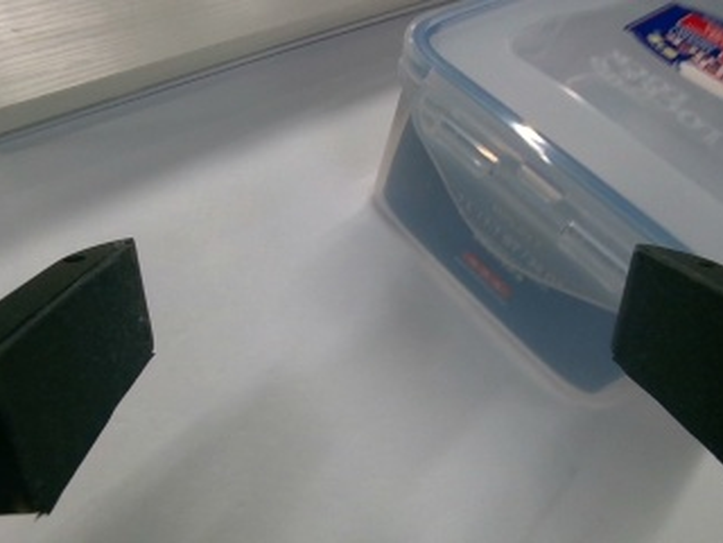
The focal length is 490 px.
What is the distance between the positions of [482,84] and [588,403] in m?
0.11

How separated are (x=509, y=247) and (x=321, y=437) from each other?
7.8 cm

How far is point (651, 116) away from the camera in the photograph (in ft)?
0.45

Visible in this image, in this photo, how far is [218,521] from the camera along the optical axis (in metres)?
0.12

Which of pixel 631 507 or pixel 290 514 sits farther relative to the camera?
pixel 631 507

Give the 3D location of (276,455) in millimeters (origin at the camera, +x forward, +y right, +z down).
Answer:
(133, -23, 50)

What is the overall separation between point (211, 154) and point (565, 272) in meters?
0.14

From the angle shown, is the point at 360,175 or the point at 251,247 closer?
the point at 251,247

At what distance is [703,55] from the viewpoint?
15.9cm

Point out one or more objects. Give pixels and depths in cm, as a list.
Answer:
- box (636, 145): 13.0 cm

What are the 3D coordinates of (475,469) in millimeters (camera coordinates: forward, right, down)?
(143, 33, 57)

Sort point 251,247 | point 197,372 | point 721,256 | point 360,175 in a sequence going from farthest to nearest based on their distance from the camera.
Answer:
1. point 360,175
2. point 251,247
3. point 197,372
4. point 721,256

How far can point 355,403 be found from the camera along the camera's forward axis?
0.15 m

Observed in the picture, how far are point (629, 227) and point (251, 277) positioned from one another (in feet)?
0.36

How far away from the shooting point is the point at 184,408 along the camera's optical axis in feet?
0.44

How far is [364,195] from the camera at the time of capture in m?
0.20

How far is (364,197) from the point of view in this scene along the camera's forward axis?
194mm

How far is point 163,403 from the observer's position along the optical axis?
134 millimetres
